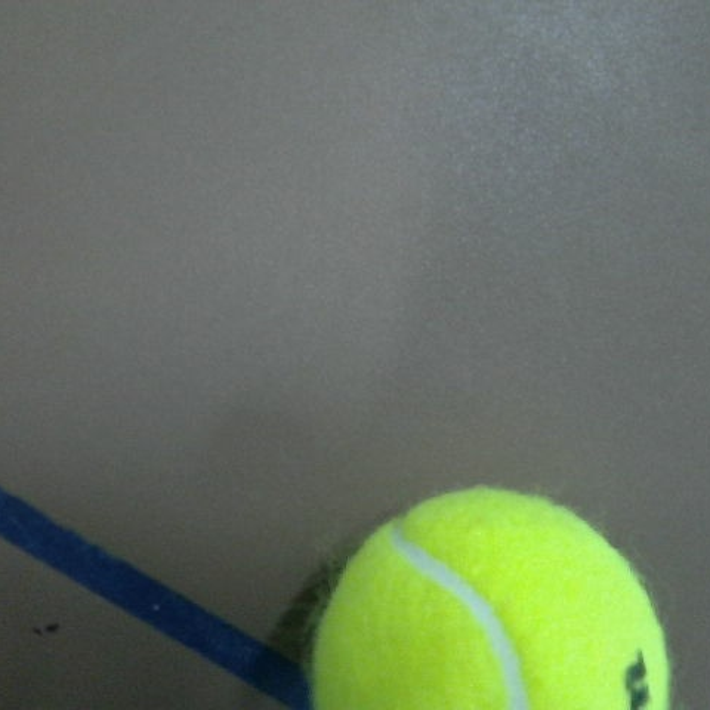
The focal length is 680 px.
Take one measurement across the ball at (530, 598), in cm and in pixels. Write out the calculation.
Actual span ≈ 5.9 cm
Opposite edges: (330, 598), (648, 598)
Span in pixels = 648 - 330 = 318 px
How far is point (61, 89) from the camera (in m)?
0.153
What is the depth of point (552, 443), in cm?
16.8
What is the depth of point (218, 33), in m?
0.156
